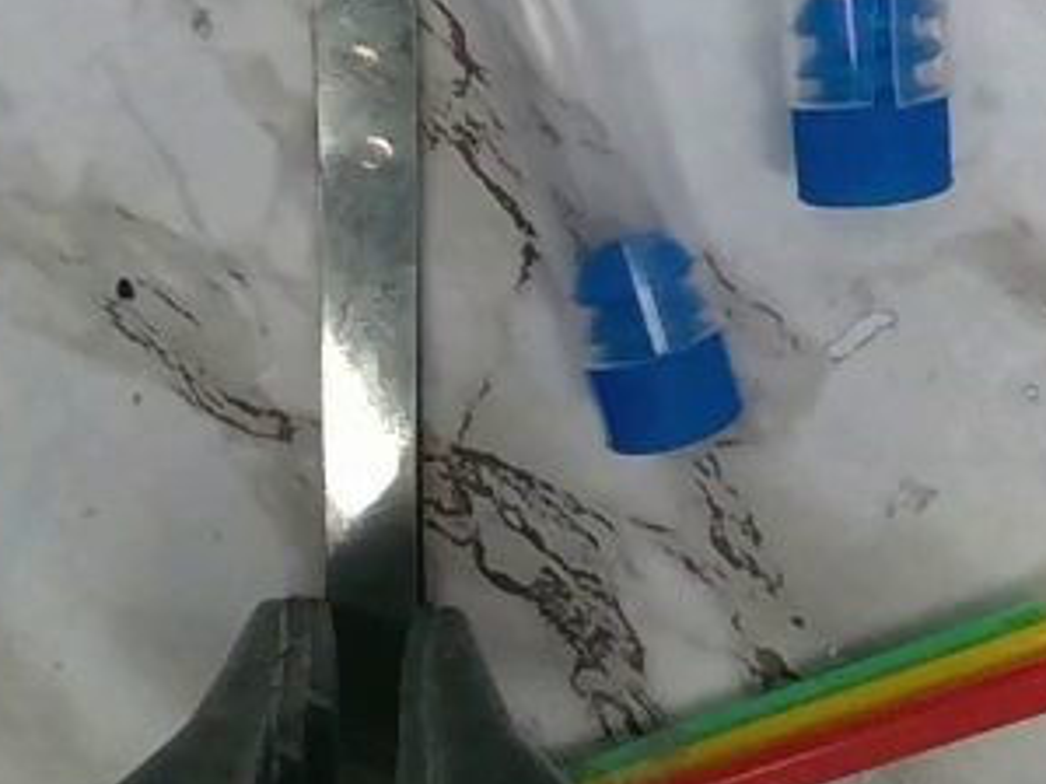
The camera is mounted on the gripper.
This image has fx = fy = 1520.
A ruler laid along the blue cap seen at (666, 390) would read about 19 millimeters.
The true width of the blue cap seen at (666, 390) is 11 millimeters.
